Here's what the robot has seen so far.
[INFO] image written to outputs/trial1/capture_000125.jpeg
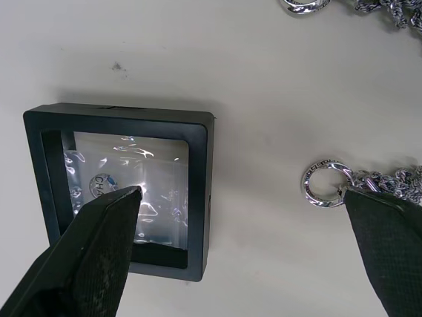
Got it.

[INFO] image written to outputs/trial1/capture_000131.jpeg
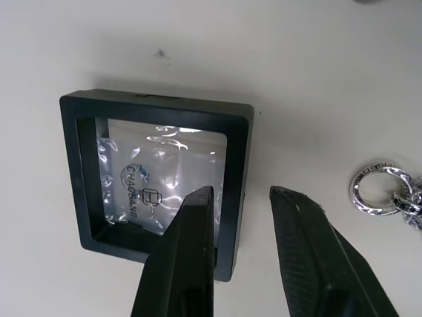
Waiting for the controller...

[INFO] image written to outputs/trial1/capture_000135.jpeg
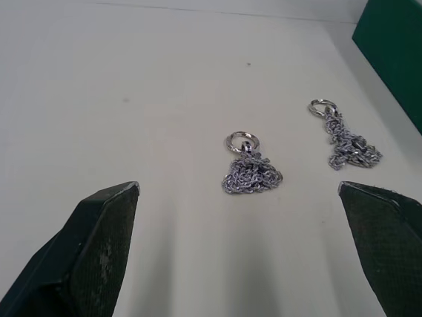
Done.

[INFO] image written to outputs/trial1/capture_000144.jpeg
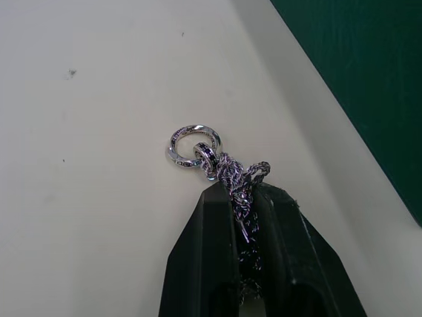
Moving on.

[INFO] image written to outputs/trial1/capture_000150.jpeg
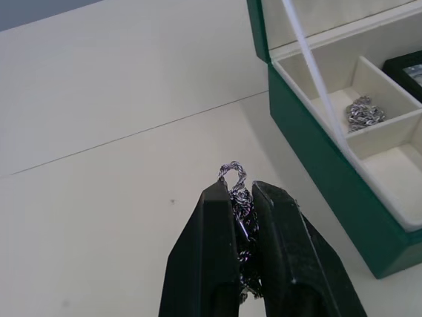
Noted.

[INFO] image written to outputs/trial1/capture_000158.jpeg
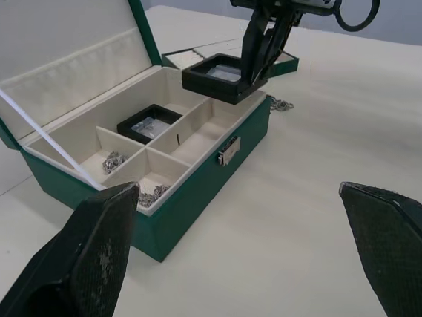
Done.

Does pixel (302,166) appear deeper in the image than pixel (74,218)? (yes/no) yes
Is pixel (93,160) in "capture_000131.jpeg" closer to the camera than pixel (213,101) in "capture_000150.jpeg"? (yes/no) yes
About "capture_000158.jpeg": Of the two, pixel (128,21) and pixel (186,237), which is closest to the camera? pixel (186,237)
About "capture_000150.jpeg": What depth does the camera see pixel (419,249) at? 148 mm
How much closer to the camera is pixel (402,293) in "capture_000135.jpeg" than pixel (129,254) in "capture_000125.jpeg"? 20 mm
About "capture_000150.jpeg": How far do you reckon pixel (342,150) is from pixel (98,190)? 214 mm
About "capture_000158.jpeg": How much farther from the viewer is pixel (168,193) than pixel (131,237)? 134 mm
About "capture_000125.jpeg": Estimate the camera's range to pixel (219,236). 150 mm
